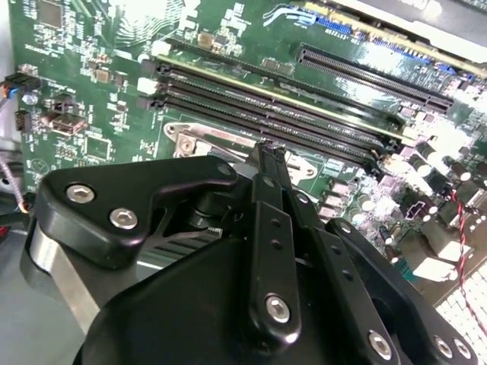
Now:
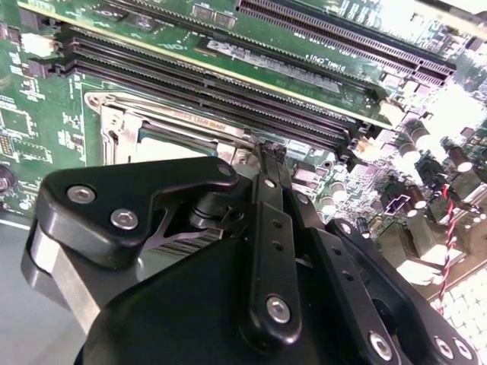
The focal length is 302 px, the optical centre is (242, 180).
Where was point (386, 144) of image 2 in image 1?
[403, 161]
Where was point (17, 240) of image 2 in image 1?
hidden
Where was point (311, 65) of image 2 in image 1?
[348, 100]
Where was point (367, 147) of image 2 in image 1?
[392, 161]
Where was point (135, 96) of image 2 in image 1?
[207, 126]
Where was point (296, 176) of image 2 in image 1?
[332, 190]
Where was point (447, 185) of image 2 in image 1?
[454, 191]
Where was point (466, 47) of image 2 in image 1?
[458, 88]
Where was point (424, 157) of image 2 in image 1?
[432, 172]
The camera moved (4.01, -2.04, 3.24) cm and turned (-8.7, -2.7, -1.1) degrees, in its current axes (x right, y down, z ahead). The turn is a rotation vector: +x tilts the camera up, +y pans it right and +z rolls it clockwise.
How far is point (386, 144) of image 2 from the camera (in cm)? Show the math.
Match in image 1: (403, 161)
Lens distortion: small
Without the rotation = (403, 161) rotated by (8.7, 2.7, 1.1) degrees = (426, 116)
Parallax in x = 426 - 386 = 40 px
Pixels from centre = 426 - 242 = 184 px
Depth = (focal length · move right - pixels from centre · move ahead) / parallax = (302 · 4.01 - 184 · 3.24) / 40 = (1211.02 - 596.16) / 40 = 614.86 / 40 = 15.4 cm
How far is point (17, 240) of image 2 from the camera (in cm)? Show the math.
Match in image 1: hidden, so can't triangulate
Depth ≈ 21.1 cm
